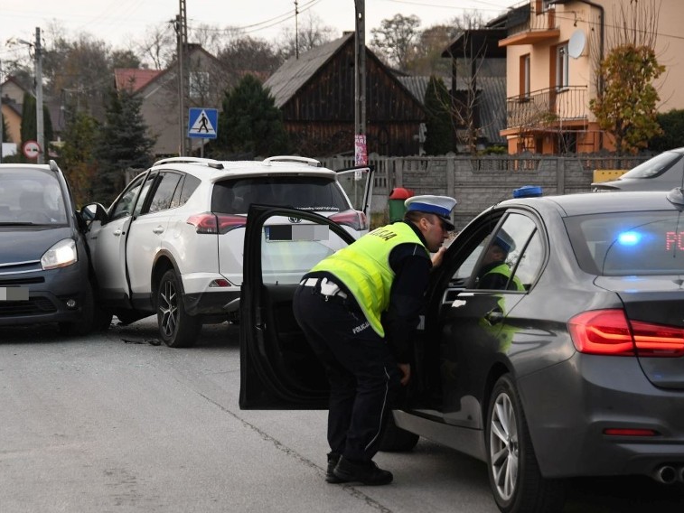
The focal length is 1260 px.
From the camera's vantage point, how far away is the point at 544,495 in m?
4.99

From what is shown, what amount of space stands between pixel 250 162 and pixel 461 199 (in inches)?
778

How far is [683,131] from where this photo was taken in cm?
3785

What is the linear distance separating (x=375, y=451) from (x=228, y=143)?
4195cm

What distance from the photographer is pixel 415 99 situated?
195 feet

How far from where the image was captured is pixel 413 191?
31087mm

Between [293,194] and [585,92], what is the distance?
31.0 meters

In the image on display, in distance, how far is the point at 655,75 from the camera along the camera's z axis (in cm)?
3658

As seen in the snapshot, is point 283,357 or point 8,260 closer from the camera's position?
point 283,357

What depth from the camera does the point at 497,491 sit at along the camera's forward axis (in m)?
5.37

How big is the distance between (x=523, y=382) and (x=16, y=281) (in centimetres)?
758

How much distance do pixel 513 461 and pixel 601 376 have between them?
738mm

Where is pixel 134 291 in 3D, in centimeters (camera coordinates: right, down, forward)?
(-204, 34, 1238)

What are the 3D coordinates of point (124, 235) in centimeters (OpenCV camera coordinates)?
(-217, -21, 1254)

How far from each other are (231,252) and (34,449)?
4.13m

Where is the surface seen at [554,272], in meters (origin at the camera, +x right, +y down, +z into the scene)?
(0.85, 0.06, 5.10)

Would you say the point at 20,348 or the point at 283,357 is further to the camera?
the point at 20,348

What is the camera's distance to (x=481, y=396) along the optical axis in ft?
18.1

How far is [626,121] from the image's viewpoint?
121ft

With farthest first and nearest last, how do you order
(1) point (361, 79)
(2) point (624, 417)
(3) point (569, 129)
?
(3) point (569, 129), (1) point (361, 79), (2) point (624, 417)

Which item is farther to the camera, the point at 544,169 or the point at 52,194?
the point at 544,169

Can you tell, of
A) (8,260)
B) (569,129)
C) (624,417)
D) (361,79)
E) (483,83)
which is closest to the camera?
(624,417)

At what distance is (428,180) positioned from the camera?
1235 inches
